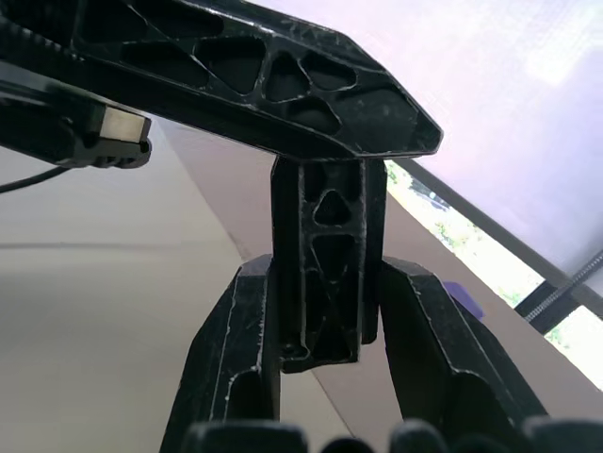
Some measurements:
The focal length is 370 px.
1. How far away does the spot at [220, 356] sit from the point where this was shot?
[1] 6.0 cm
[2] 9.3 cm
1
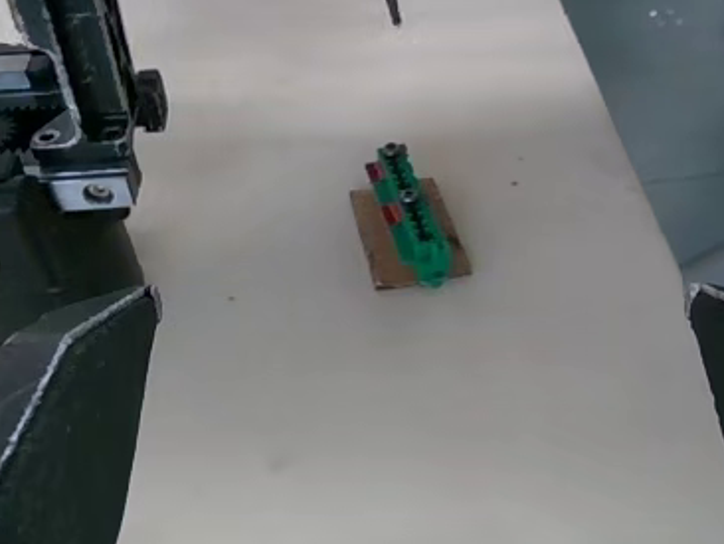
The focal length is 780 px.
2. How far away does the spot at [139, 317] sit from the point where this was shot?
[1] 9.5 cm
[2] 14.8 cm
1
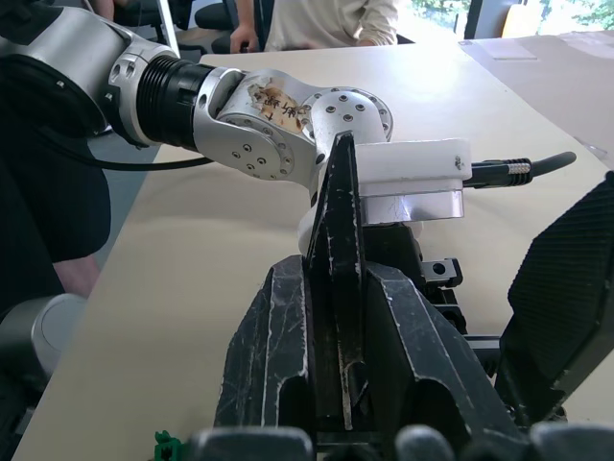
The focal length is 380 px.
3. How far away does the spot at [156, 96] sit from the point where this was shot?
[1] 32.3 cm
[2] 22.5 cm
2
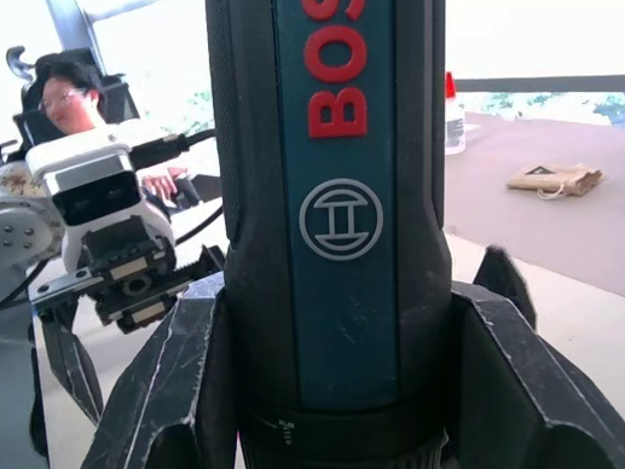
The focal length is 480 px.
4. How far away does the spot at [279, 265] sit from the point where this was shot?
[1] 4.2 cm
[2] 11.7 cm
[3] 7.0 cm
3
